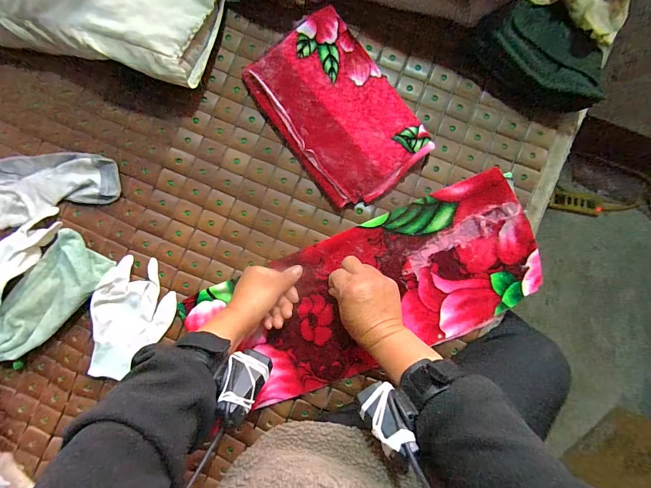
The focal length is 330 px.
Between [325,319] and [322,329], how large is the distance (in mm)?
14

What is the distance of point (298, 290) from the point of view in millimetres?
456

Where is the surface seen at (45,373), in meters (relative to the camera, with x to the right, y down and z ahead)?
(-0.399, 0.184, 0.454)

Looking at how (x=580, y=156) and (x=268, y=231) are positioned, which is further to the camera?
(x=580, y=156)

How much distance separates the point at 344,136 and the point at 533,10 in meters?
0.270

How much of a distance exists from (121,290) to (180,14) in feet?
1.195

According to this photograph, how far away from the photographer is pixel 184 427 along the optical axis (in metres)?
0.269

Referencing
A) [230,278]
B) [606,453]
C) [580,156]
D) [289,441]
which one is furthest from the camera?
[580,156]

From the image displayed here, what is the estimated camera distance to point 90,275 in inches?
17.23

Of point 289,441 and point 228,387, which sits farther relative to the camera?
point 289,441

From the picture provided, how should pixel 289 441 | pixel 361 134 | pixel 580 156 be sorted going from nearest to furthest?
pixel 289 441, pixel 361 134, pixel 580 156

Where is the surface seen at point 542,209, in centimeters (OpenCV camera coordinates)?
(29.5, -4.8, 46.3)

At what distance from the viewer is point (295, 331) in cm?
45.0

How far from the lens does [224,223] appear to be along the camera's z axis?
46.6cm

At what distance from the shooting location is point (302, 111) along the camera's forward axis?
43.9 cm

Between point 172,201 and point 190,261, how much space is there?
0.089 metres

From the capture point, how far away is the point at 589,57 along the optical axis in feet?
1.333

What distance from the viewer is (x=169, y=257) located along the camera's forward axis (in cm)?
46.5

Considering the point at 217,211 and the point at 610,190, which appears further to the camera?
the point at 610,190

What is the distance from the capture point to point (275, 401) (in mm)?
445

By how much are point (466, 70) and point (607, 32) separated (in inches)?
5.84

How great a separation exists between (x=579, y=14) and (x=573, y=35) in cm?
2.0

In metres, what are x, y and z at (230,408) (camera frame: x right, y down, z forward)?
(-0.088, 0.152, 0.302)
